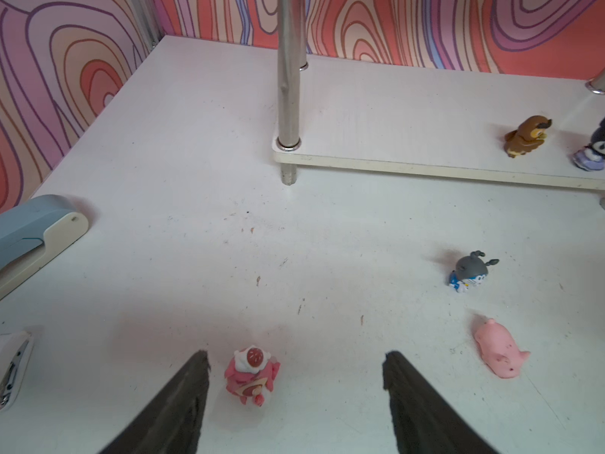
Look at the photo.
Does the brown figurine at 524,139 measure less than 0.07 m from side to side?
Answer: yes
